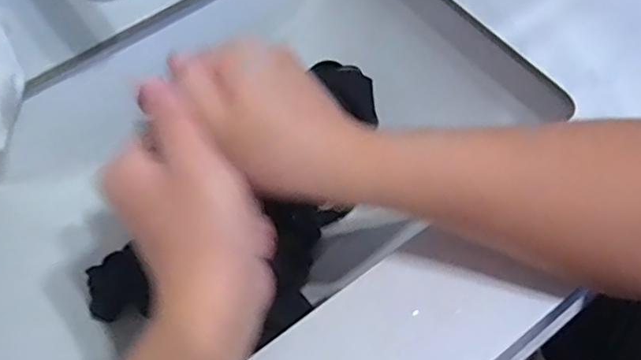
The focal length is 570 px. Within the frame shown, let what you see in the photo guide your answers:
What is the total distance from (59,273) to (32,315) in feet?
0.227

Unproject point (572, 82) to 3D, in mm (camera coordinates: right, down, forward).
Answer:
(195, -75, 423)

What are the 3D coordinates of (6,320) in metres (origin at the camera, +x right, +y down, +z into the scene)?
(-0.262, 0.119, 0.499)

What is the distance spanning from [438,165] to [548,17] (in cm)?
25.0

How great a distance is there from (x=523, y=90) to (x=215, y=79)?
0.869 ft

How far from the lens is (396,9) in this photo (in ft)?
1.788

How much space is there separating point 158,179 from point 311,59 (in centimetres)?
38.8

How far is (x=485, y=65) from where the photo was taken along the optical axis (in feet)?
1.570

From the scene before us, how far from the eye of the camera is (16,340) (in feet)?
1.642

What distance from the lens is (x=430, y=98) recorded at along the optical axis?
0.550m

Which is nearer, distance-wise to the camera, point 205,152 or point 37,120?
point 205,152

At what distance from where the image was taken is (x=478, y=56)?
0.481m

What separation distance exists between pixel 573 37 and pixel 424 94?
0.149 meters

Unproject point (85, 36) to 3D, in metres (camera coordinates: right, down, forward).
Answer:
(-0.197, -0.121, 0.502)

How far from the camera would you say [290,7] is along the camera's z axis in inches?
25.05

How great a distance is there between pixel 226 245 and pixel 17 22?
357 millimetres

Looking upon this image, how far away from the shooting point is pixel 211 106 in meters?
0.304

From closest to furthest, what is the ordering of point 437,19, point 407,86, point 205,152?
point 205,152, point 437,19, point 407,86

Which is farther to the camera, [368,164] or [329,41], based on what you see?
[329,41]

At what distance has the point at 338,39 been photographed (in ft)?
2.009

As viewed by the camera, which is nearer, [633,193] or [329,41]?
[633,193]

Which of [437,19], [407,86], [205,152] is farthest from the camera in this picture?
[407,86]

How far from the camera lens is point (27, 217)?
1.771 feet
